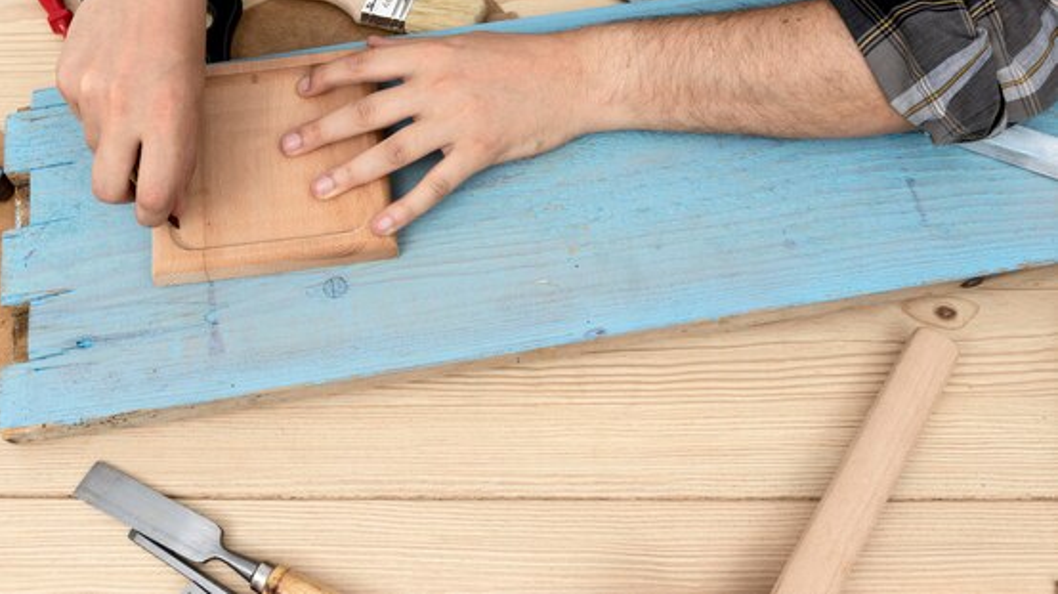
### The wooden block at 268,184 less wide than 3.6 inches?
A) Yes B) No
B)

